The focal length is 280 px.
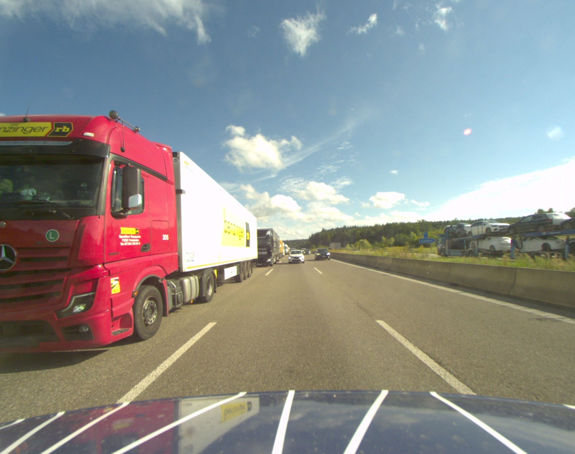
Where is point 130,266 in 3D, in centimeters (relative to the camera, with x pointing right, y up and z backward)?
(-260, -67, -457)

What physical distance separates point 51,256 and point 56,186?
2.64 metres

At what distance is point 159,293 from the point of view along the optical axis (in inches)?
215

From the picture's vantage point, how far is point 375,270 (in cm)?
1956

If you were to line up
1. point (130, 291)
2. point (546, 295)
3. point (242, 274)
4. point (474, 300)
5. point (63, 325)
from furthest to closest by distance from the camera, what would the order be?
1. point (242, 274)
2. point (474, 300)
3. point (546, 295)
4. point (130, 291)
5. point (63, 325)

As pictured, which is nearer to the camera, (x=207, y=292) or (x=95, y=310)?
(x=95, y=310)

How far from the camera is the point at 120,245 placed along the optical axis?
4317 millimetres

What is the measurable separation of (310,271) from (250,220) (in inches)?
263

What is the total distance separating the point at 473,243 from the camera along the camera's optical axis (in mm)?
29928

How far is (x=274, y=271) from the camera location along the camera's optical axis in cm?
2125

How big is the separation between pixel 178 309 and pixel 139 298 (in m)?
1.77

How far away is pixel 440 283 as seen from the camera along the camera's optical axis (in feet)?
39.2

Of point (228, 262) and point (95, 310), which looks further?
point (228, 262)

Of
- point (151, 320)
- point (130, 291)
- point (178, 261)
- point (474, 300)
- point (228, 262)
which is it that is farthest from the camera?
point (228, 262)

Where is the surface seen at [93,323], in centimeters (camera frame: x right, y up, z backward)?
(-266, -133, -373)

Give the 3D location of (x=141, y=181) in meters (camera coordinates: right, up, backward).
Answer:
(-2.61, 0.79, -5.09)

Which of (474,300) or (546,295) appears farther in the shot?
(474,300)

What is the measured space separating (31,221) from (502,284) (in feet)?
38.1

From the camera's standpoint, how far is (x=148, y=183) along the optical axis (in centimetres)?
526

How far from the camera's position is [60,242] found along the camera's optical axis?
3711mm

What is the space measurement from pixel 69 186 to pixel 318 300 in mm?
7082

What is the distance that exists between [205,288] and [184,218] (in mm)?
2361

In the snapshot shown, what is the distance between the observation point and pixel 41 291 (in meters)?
3.65
